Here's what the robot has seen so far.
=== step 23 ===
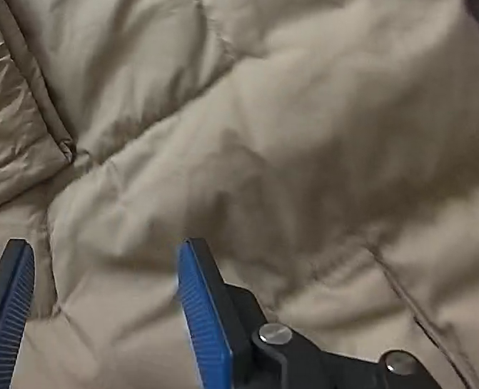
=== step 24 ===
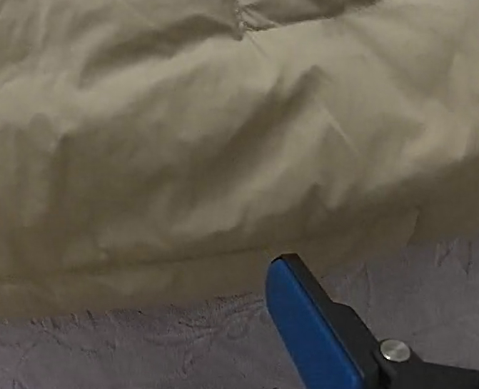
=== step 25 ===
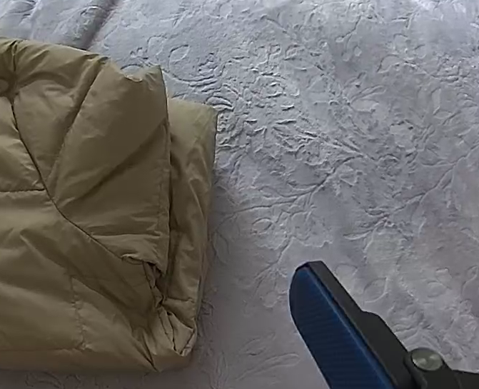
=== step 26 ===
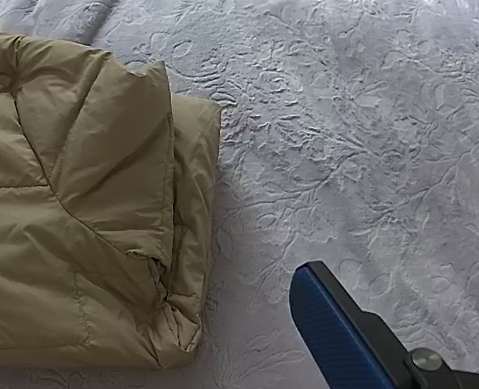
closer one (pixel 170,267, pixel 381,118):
Pixel 170,267.
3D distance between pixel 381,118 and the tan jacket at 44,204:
37.4 cm.
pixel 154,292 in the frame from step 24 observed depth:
15.0 cm.
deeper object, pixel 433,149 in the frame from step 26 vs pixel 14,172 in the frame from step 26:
Pixel 433,149 in the frame from step 26.
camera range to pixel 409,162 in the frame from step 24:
12.1 cm.
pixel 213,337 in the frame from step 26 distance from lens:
35.5 cm.
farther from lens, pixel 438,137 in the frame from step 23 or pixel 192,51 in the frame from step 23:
Pixel 192,51 in the frame from step 23.
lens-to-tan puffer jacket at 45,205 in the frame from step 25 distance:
32.0 cm.
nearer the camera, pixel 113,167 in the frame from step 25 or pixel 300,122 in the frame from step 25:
Pixel 113,167 in the frame from step 25.
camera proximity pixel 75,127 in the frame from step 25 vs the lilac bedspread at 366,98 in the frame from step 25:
Pixel 75,127 in the frame from step 25.
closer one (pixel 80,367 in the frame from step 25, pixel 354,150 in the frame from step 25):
Pixel 80,367 in the frame from step 25.
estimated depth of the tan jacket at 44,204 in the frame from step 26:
32.0 cm.
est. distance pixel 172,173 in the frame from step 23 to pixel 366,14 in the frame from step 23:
8.8 cm.
